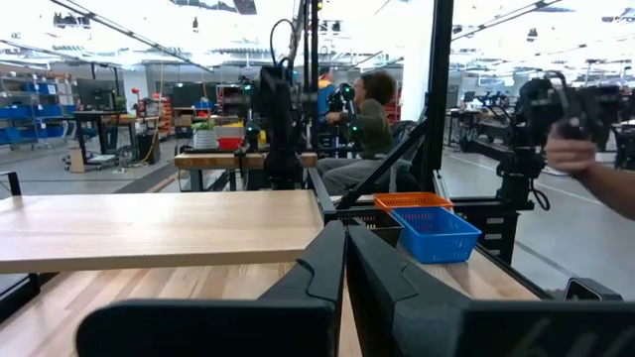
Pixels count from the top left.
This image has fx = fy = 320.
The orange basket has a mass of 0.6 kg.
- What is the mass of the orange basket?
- The orange basket has a mass of 0.6 kg.
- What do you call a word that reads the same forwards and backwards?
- It is called a palindrome.
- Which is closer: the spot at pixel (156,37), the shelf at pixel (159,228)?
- The shelf at pixel (159,228).
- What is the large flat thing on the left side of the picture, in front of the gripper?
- It is a light-coloured wooden board or tabletop.
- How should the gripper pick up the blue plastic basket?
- Pinch it gently by its upper rim and lift it straight up, keeping it level.
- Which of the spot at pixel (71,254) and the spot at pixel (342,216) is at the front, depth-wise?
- The spot at pixel (71,254).
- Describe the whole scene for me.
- A dark gripper points over a wooden work surface in a large, brightly lit workshop or lab. Robot equipment and small plastic baskets are nearby, and a person is sitting further back. Shelves, workbenches and other equipment fill the background.
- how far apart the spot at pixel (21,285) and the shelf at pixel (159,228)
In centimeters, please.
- 34.4 centimeters.
